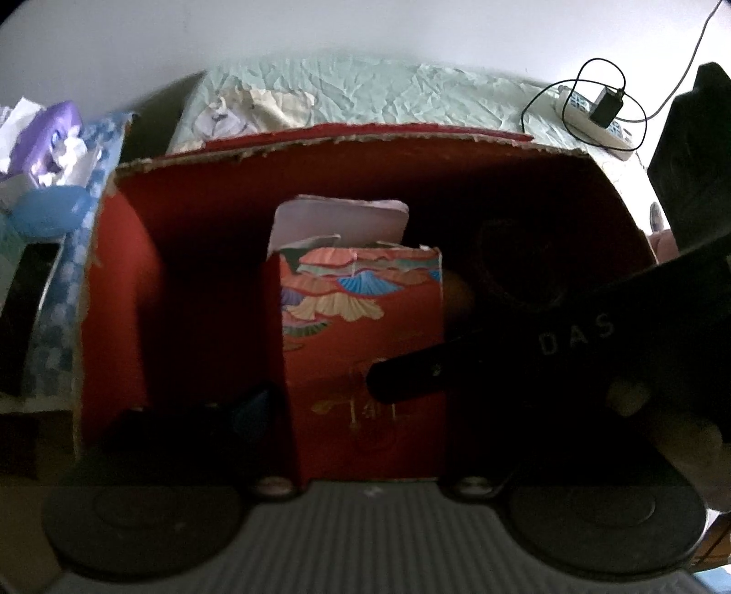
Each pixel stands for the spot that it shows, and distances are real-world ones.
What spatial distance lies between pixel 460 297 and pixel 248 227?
0.138m

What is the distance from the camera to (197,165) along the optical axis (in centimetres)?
13.6

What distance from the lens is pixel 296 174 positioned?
162 millimetres

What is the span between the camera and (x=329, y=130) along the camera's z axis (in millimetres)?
152

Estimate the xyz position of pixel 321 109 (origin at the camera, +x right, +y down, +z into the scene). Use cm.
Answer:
(-6.6, -23.7, 36.2)

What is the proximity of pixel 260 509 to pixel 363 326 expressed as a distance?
108mm

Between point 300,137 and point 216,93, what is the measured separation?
34.4cm

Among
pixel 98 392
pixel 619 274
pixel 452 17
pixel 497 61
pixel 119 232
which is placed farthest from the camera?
pixel 497 61

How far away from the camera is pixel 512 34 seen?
42.5 cm

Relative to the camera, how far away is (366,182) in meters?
0.182

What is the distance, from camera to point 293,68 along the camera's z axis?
40.8 centimetres

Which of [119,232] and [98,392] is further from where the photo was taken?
[119,232]

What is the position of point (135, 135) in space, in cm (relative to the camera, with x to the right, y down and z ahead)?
(-43.6, -30.5, 44.3)

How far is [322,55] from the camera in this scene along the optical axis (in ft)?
1.426

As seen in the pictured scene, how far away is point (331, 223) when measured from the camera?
163mm

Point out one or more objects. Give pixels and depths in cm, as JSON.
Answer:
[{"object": "crumpled green cloth", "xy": [411, 96], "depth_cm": 41.1}, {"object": "dim orange ball", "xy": [457, 297], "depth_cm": 21.3}, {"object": "power strip", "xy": [592, 128], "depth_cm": 45.5}, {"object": "big red box", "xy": [119, 283], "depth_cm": 12.6}, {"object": "carton", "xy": [366, 347], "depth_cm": 15.6}]

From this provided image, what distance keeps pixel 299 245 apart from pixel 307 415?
81 millimetres
